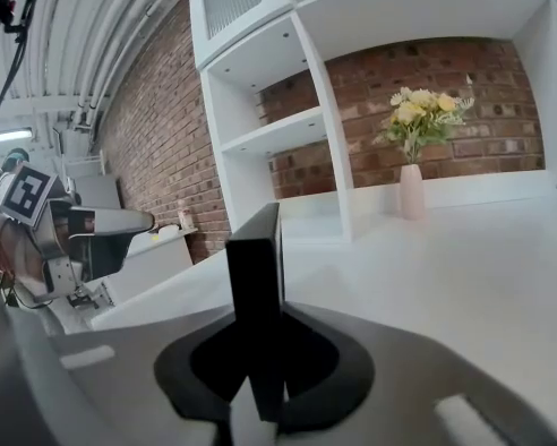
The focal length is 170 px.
Measured from the camera, the point at column 122, row 125 is 1243mm away.
The image puts the point at column 404, row 277 at a depth of 180mm.
The range from the camera to the point at column 395, row 153 is 462mm.
Looking through the camera, the point at column 128, row 171 is about 1362mm away.
The distance from the camera to the point at column 246, row 200 is 458mm.
